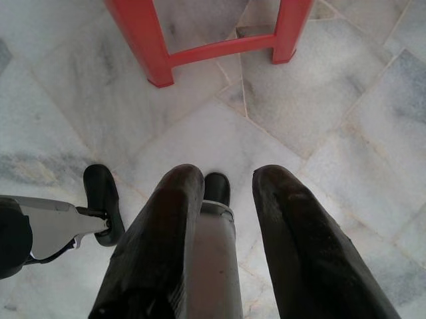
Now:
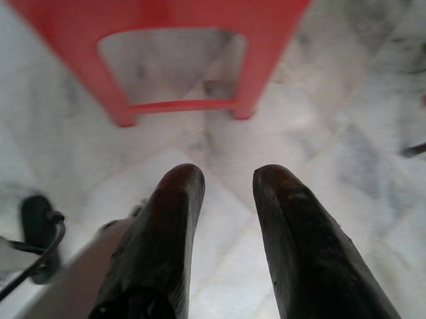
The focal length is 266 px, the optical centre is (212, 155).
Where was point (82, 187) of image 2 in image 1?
[130, 151]
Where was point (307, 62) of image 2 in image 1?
out of view
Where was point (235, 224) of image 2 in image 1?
hidden
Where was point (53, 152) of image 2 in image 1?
[99, 120]
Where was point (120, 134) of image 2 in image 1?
[159, 95]
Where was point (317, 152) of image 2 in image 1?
[367, 87]
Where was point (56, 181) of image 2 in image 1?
[105, 148]
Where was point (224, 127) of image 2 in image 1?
[263, 74]
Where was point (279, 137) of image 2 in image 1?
[323, 76]
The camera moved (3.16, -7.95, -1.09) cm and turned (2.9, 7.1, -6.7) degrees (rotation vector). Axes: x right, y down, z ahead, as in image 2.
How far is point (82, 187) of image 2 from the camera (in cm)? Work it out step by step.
In image 1: (130, 151)
Lens distortion: small
With the camera's turn undone = (130, 151) rotated by (-2.9, -7.1, 6.7) degrees = (93, 153)
Shift in y = 153 − 187 = -34 px
Pixels from centre = 153 − 155 = -2 px
Depth = (focal length × move down − pixels from centre × move ahead) ÷ shift = (266 × (-7.95) − (-2) × (-1.09)) ÷ (-34) = (-2114.7 − 2.18) ÷ (-34) = -2116.88 ÷ (-34) = 62.3 cm
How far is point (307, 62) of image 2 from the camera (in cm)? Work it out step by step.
In image 1: out of view, so can't triangulate
Estimated depth ≈ 68.9 cm
